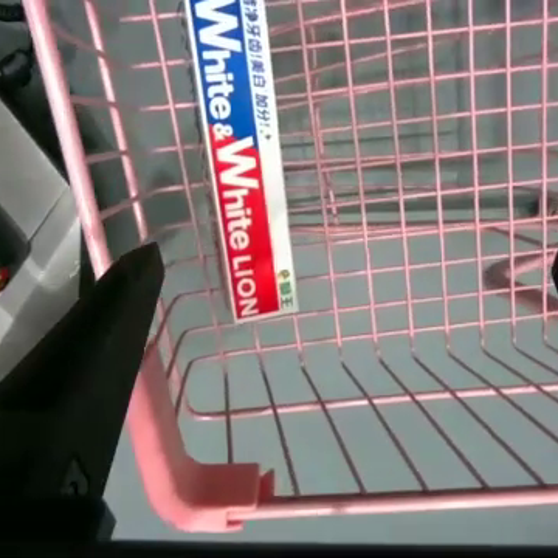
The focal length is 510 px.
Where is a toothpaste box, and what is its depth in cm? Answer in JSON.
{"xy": [233, 144], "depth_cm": 24.1}
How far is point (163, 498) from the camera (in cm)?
21.1
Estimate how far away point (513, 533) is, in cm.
108.9
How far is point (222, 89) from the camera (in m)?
0.23
